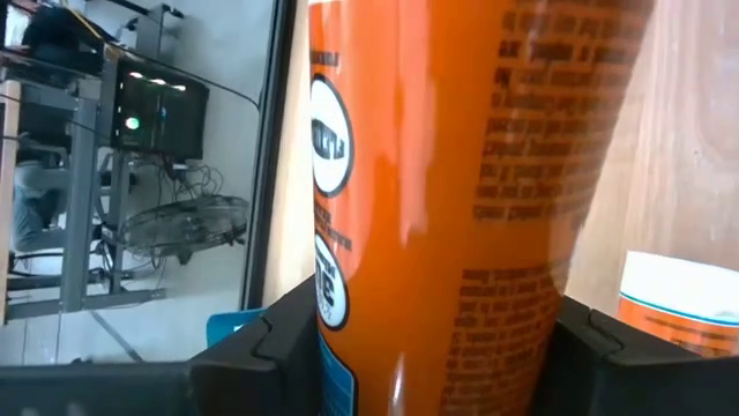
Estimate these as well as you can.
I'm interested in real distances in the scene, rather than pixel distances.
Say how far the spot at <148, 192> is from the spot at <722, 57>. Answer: 2.61 m
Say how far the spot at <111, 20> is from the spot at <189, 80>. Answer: 1.08 m
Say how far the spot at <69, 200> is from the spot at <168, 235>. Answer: 0.81 m
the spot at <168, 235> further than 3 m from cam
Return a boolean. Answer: false
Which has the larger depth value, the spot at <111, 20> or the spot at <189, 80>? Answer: the spot at <111, 20>
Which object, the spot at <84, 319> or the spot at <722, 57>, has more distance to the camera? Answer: the spot at <84, 319>
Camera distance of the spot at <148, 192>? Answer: 2.29 m
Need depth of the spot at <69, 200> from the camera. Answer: 1.98 m
